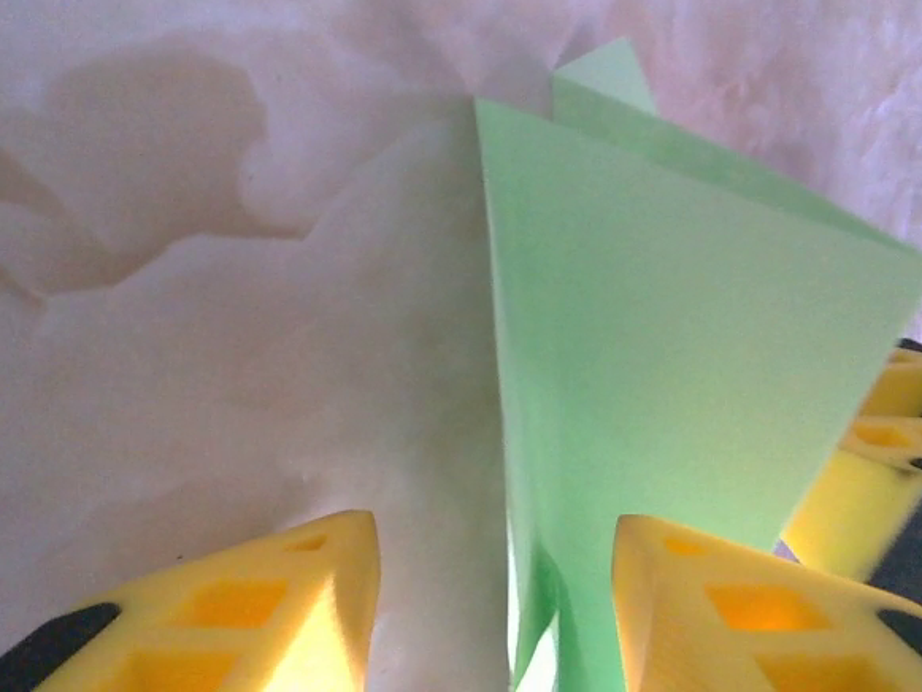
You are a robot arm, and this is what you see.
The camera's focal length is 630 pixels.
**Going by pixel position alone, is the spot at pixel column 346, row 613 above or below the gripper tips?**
In the photo, the spot at pixel column 346, row 613 is below the gripper tips.

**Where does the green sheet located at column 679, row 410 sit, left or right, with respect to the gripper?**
Right, judging by the image.

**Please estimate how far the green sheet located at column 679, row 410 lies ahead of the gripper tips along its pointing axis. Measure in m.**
About 0.042 m along the axis.

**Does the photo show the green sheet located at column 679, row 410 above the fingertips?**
Yes.

